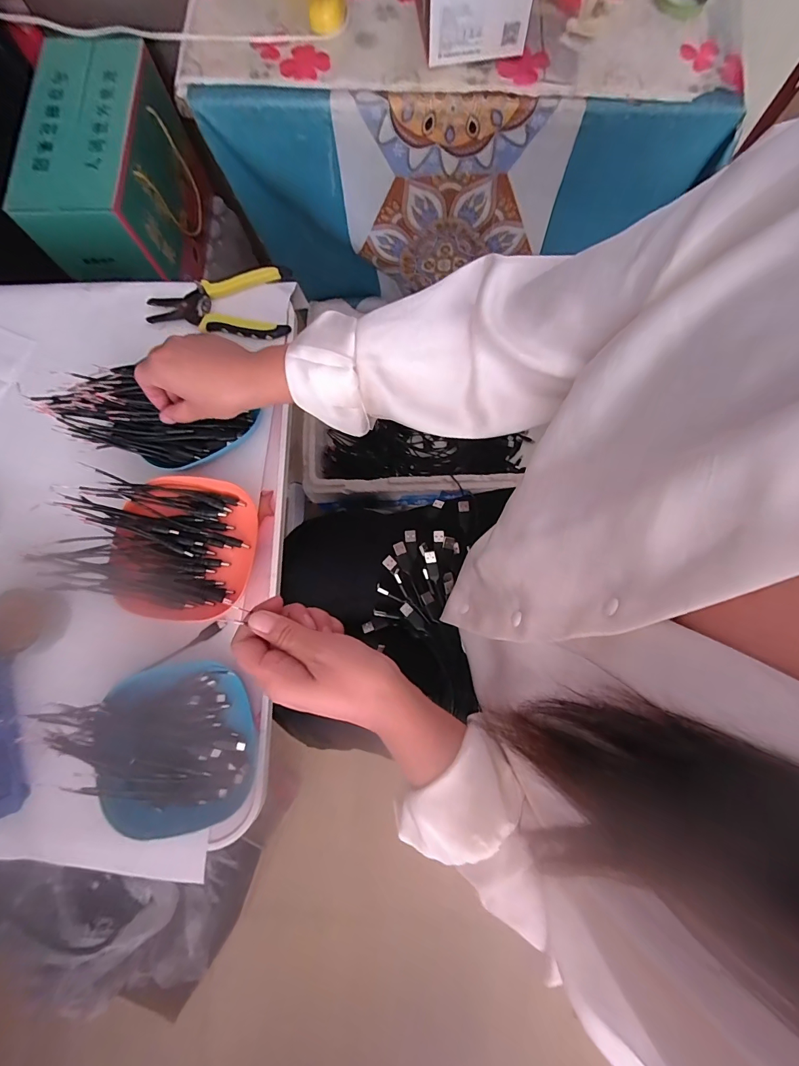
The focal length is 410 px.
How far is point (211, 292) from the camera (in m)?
0.467
